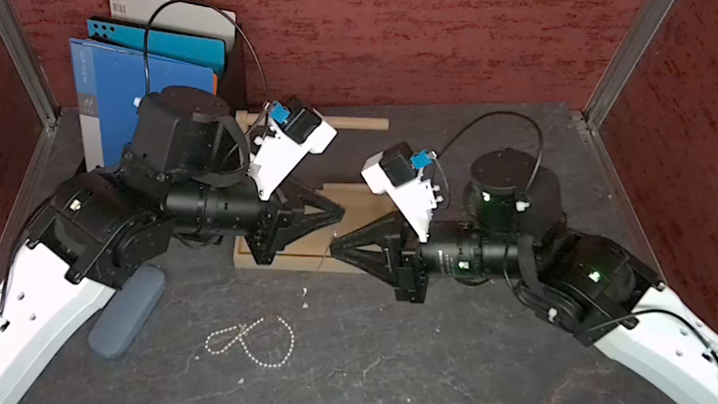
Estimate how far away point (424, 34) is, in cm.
111.4
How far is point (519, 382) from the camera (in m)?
0.88
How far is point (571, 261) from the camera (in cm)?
49.3
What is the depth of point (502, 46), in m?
1.14
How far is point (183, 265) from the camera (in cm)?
100.2
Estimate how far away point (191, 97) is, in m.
0.48
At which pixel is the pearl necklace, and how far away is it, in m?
(269, 342), 0.912 m
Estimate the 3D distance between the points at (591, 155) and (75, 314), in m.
1.10
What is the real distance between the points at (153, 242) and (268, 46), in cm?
75.2
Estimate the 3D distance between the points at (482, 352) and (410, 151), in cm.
51.2
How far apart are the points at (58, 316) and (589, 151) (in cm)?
113.3
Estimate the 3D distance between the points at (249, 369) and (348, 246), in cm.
38.6
